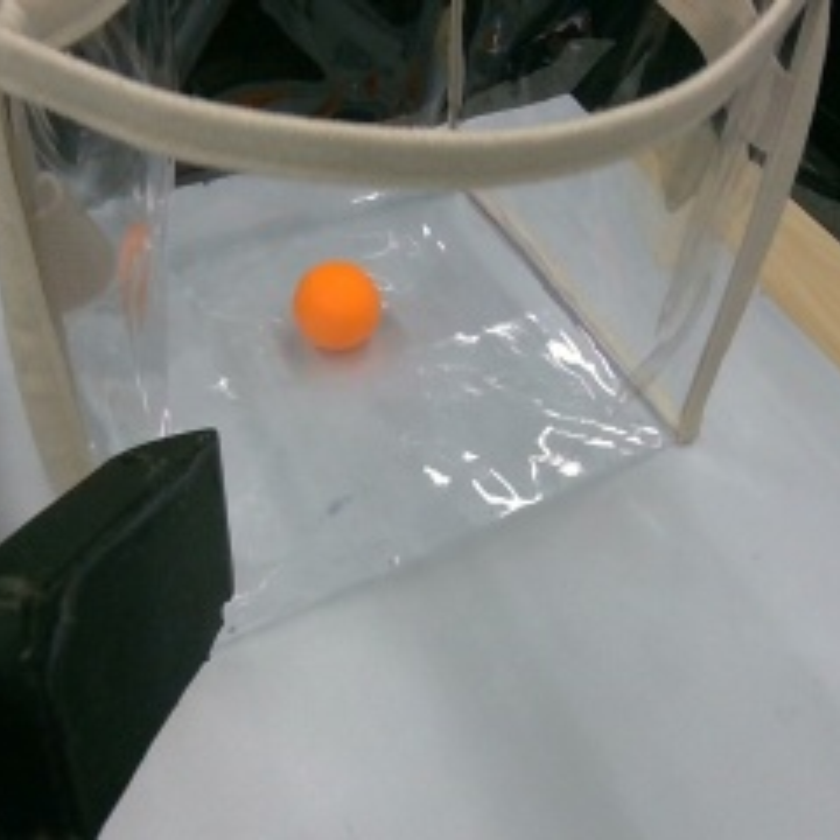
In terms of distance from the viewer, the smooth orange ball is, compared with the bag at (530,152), farther.
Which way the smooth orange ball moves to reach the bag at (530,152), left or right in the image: right.
